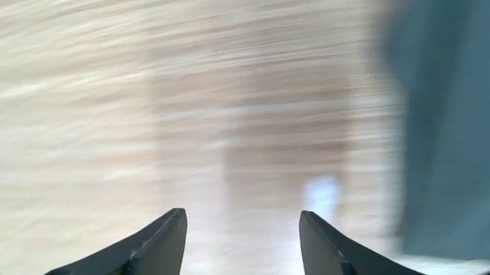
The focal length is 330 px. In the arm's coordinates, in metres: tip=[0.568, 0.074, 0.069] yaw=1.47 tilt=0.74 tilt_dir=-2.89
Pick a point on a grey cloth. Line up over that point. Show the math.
Grey cloth: pixel (448, 46)
Going straight down, the gripper lands at: (264, 194)
Offset right in the picture: about 0.087 m
Offset up in the picture: about 0.077 m
Picture right, in the arm's axes = (cos(yaw), sin(yaw)) = (cos(1.47), sin(1.47)) = (0.101, 0.995)
Picture up, in the arm's axes = (-sin(yaw), cos(yaw)) = (-0.995, 0.101)
Move = offset right * picture right + offset up * picture up = 0.087 * (0.101, 0.995) + 0.077 * (-0.995, 0.101) = (-0.068, 0.094) m
New position = tip + move = (0.568, 0.074) + (-0.068, 0.094) = (0.500, 0.168) m
Distance to move = sqrt((-0.068)^2 + 0.094^2) = 0.116 m
Lined up to begin with (within 0.02 m)? 0.116 >= 0.02, so no
